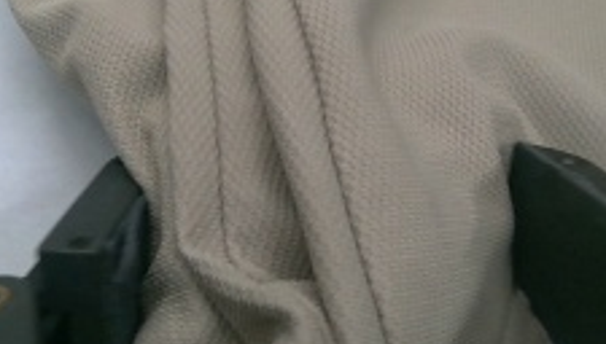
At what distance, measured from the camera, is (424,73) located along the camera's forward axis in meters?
0.100

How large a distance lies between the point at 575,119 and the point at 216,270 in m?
0.080

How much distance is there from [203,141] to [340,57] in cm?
2.4

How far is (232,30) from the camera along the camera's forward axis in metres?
0.093

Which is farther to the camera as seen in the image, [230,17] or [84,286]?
[230,17]

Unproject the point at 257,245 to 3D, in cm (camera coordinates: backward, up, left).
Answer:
(-8.3, -1.0, 0.7)

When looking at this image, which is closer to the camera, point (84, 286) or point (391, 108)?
point (84, 286)

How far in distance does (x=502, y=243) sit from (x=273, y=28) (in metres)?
0.049

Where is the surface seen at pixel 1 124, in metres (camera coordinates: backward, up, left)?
(-0.109, 0.009, 0.057)

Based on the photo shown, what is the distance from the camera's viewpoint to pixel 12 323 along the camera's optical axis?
62 mm

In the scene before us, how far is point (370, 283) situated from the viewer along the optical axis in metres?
0.077

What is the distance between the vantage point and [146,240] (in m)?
0.084

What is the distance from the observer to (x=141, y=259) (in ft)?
0.270

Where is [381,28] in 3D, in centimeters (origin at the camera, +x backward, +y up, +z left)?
(-10.6, 2.6, -1.4)

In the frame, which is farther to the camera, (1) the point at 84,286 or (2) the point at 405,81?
(2) the point at 405,81

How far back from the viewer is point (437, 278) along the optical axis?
3.18 inches

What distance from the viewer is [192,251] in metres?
0.081

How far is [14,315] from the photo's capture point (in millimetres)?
63

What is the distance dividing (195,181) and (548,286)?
0.054 m

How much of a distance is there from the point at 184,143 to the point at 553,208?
0.055 m

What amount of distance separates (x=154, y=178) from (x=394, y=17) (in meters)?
0.057
